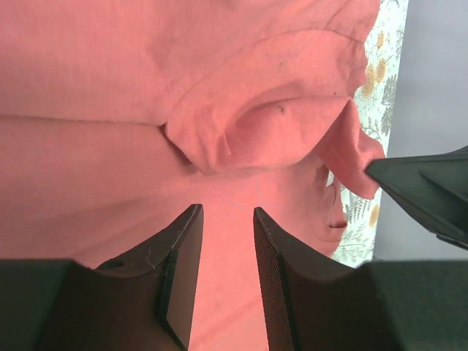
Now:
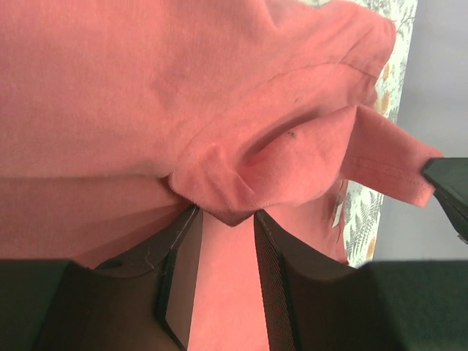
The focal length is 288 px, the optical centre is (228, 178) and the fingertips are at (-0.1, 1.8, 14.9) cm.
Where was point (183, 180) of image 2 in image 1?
[176, 130]
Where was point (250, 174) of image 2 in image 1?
[233, 136]
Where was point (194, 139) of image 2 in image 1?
[186, 95]
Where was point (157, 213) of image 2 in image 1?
[155, 155]
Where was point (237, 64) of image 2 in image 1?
[218, 29]
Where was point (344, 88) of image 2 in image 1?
[331, 54]
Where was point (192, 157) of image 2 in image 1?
[184, 111]
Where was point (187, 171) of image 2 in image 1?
[181, 123]
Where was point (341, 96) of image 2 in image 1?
[328, 62]
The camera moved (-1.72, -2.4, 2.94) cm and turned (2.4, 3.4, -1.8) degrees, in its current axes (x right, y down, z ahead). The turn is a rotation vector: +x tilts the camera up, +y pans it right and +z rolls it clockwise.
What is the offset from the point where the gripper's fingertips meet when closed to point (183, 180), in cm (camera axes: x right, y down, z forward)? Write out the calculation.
Match in image 1: (176, 130)
Lens distortion: small
With the camera's turn undone = (176, 130) rotated by (-2.4, -3.4, 1.8) degrees = (160, 140)
Shift in y = 140 − 180 = -40 px
Pixels from centre = 140 − 178 = -38 px
Depth = (focal length × move down − pixels from centre × move ahead) ÷ shift = (288 × (-2.4) − (-38) × 2.94) ÷ (-40) = (-691.2 − (-111.72)) ÷ (-40) = -579.48 ÷ (-40) = 14.5 cm
Right of the camera = (x − centre x) × depth ÷ focal length = (183 − 228) × 14.5 ÷ 288 = -2.3 cm
Down from the camera = (y − centre y) × depth ÷ focal length = (180 − 178) × 14.5 ÷ 288 = 0.1 cm
From the fingertips = (right, down, depth) − fingertips = (-2.3, 0.1, 14.5) − (-0.1, 1.8, 14.9) = (-2.2, -1.7, -0.4) cm
Between the fingers? maybe
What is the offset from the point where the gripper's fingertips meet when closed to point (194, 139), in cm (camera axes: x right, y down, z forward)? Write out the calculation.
Match in image 1: (186, 95)
Lens distortion: small
With the camera's turn undone = (186, 95) rotated by (-2.4, -3.4, 1.8) degrees = (171, 106)
Shift in y = 106 − 139 = -33 px
Pixels from centre = 106 − 178 = -72 px
Depth = (focal length × move down − pixels from centre × move ahead) ÷ shift = (288 × (-2.4) − (-72) × 2.94) ÷ (-33) = (-691.2 − (-211.68)) ÷ (-33) = -479.52 ÷ (-33) = 14.5 cm
Right of the camera = (x − centre x) × depth ÷ focal length = (194 − 228) × 14.5 ÷ 288 = -1.7 cm
Down from the camera = (y − centre y) × depth ÷ focal length = (139 − 178) × 14.5 ÷ 288 = -2.0 cm
From the fingertips = (right, down, depth) − fingertips = (-1.7, -2.0, 14.5) − (-0.1, 1.8, 14.9) = (-1.6, -3.8, -0.4) cm
Between the fingers? no
